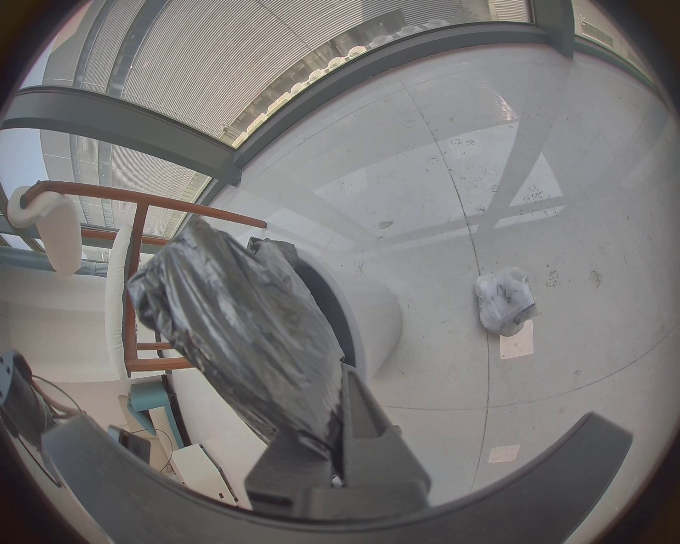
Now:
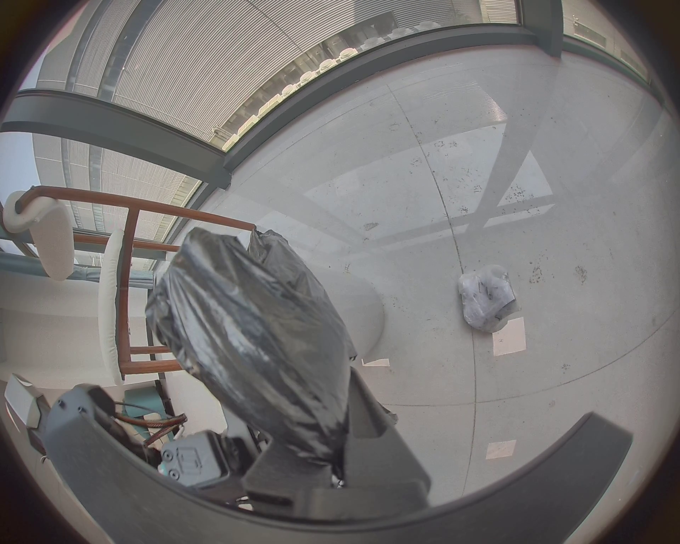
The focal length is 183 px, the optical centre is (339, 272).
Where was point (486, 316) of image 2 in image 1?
[504, 320]
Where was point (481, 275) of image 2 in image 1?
[500, 278]
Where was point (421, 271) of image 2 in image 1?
[437, 271]
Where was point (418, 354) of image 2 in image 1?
[431, 357]
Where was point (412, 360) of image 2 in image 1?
[425, 363]
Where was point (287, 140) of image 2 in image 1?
[298, 136]
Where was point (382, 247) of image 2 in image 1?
[397, 246]
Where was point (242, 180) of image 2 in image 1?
[252, 176]
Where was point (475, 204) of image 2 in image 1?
[489, 204]
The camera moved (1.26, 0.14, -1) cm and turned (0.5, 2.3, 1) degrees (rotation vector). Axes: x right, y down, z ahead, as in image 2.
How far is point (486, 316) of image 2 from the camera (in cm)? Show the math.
Same point in image 1: (504, 320)
Lens distortion: too large to triangulate
Estimated depth ≈ 23.6 cm
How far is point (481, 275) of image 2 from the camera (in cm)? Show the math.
Same point in image 1: (500, 278)
Lens distortion: too large to triangulate
Estimated depth ≈ 25.0 cm
